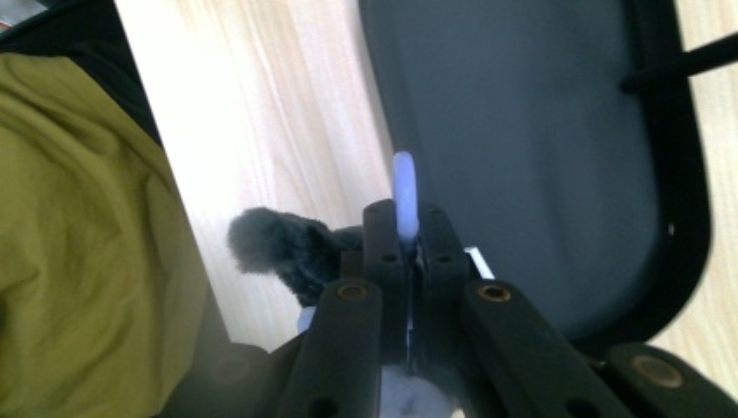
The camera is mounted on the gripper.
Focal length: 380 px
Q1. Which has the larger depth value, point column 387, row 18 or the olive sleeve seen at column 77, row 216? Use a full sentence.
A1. Comparing point column 387, row 18 with the olive sleeve seen at column 77, row 216, the object at greater depth is the olive sleeve seen at column 77, row 216.

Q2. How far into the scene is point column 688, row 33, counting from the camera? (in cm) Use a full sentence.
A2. The camera is separated from point column 688, row 33 by 21.7 cm.

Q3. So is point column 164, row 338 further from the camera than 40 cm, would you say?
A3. no

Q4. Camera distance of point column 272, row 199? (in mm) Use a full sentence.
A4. From where the picture was taken, point column 272, row 199 is about 249 mm away.

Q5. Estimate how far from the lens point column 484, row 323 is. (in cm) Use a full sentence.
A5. In camera coordinates, point column 484, row 323 has a depth of 6.3 cm.

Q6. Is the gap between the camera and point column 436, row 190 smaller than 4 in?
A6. no

